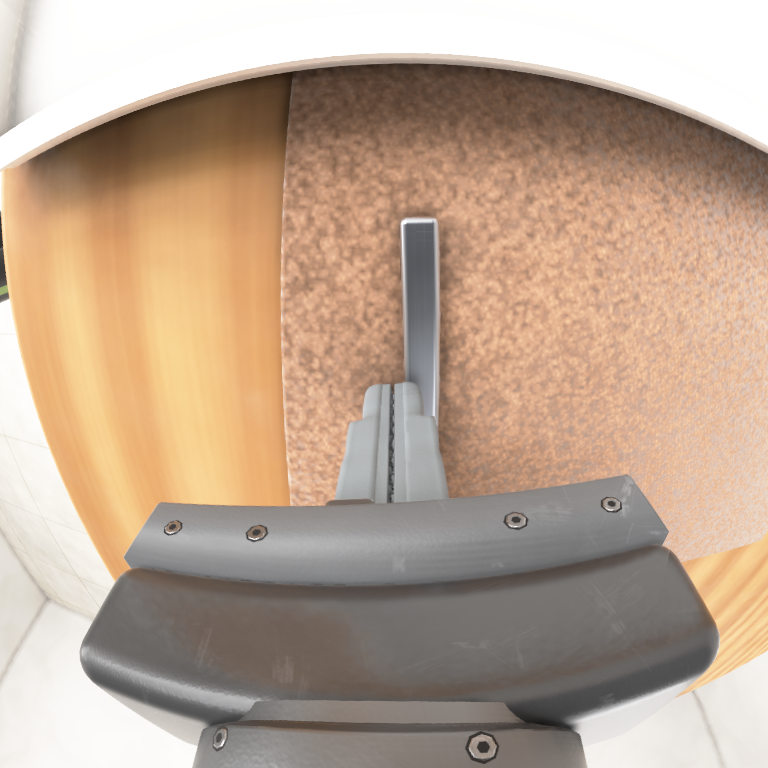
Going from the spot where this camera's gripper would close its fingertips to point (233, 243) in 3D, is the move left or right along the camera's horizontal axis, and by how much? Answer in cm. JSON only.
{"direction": "left", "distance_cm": 6.8}

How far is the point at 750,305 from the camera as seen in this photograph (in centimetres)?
14.4

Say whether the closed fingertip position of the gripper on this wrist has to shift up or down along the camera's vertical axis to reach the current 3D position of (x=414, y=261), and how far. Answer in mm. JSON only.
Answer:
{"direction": "up", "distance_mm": 54}

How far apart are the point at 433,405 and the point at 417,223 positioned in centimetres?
7.5

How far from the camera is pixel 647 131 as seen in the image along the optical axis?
11.5 centimetres

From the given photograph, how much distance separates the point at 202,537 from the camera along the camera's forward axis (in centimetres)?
6.9

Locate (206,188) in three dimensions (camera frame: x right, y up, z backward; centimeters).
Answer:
(-7.5, 8.3, -13.7)

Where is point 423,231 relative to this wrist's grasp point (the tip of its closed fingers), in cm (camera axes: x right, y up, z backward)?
(1.0, 6.4, 3.1)

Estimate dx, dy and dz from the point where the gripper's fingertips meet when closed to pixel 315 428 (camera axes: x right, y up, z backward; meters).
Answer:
(-0.037, -0.012, -0.015)

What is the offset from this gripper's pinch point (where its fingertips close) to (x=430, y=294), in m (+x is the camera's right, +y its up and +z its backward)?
(0.013, 0.043, 0.020)

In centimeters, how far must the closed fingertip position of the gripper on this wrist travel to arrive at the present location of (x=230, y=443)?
9.3

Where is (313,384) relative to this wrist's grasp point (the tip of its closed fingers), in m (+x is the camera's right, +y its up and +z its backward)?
(-0.036, 0.008, -0.005)

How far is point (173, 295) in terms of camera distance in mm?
157

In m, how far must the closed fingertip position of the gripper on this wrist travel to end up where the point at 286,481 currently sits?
0.081

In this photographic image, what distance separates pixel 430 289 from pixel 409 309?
0.037 feet

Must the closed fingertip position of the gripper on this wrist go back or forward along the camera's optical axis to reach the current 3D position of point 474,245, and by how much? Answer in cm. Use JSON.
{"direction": "back", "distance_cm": 2.1}

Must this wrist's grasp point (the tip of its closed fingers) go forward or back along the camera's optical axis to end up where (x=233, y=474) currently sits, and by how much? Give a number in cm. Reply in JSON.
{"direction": "forward", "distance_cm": 3.6}

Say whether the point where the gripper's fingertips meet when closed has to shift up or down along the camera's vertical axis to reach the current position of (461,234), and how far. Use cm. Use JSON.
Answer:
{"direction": "up", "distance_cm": 6.7}

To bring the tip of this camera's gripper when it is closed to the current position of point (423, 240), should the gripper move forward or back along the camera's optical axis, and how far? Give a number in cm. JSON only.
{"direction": "back", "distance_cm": 2.9}
